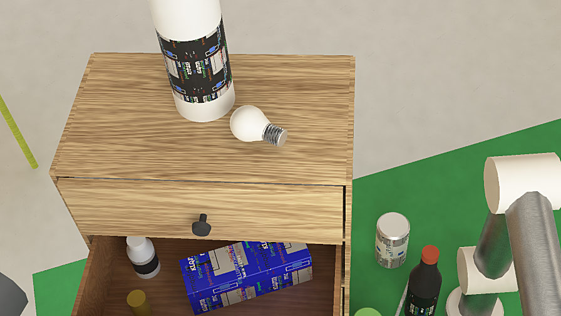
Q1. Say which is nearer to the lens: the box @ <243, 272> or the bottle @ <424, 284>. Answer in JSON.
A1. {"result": "box"}

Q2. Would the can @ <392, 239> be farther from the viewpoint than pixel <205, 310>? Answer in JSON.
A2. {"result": true}

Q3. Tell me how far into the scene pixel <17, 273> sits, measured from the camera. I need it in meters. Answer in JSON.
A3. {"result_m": 2.54}

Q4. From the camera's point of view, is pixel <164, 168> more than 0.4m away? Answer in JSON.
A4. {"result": true}

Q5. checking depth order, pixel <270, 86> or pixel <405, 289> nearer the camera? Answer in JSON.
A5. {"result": "pixel <270, 86>"}

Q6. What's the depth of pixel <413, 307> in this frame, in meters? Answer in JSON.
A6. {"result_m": 1.37}

